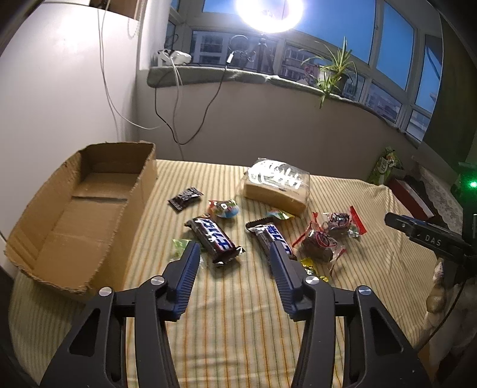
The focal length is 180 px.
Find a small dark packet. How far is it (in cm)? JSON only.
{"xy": [185, 197], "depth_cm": 26.7}
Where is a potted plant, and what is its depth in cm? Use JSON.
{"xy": [333, 71], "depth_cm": 50.7}
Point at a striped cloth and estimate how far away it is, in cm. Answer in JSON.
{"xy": [238, 313], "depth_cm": 15.9}
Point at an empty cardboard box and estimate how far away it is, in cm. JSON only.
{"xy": [86, 209], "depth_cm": 21.8}
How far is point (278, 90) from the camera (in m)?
0.56
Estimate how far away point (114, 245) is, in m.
0.14
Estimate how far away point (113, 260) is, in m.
0.14
